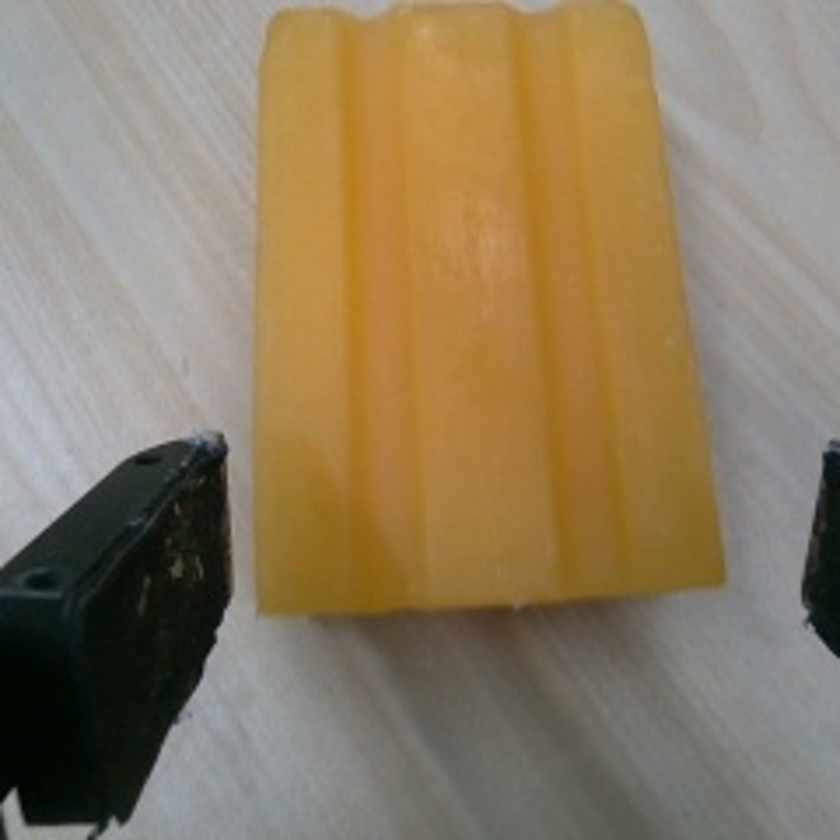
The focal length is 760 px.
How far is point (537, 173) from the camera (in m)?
0.133
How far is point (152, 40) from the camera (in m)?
0.171
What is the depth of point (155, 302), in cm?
15.7
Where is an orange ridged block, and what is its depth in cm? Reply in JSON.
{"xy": [484, 306], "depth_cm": 12.6}
